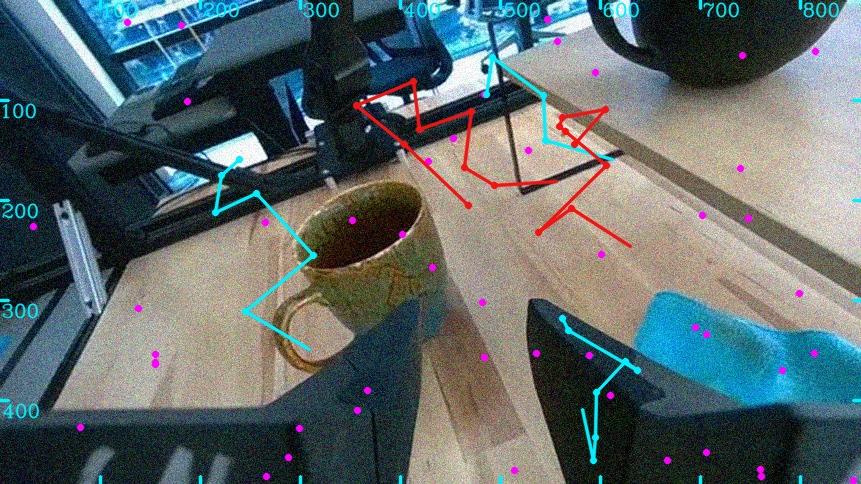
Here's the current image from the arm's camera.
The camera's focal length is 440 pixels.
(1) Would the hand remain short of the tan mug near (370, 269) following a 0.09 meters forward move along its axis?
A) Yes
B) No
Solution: A
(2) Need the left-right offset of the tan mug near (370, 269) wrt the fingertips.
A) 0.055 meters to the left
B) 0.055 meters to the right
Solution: A
